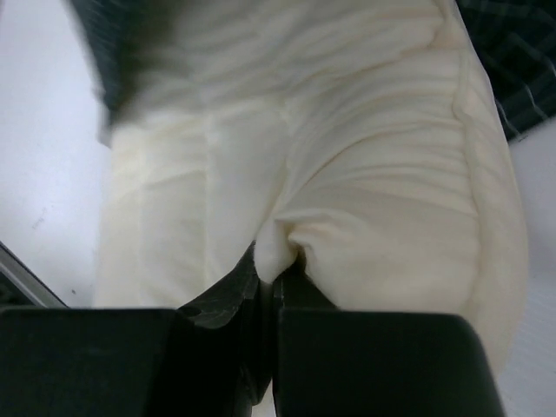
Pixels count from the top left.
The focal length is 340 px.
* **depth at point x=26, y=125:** 491 millimeters
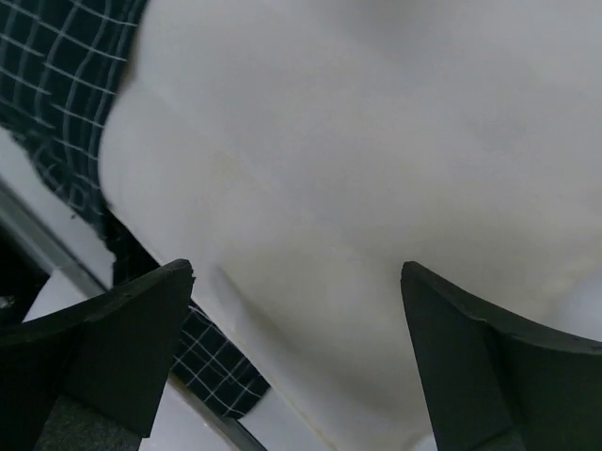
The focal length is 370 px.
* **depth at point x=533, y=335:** 77 millimeters
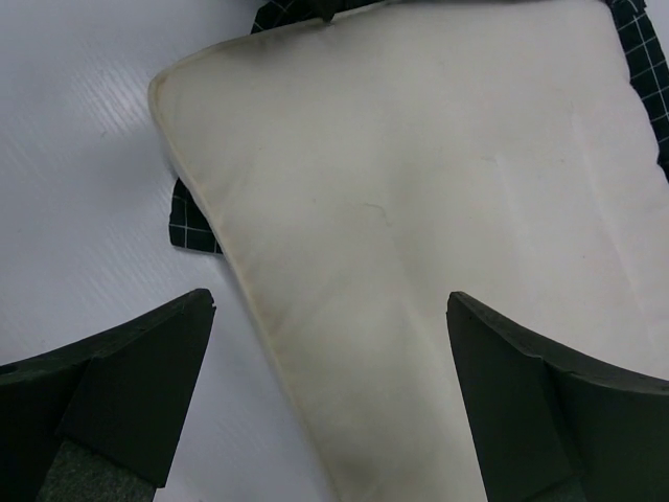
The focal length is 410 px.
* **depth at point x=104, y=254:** 234 millimeters
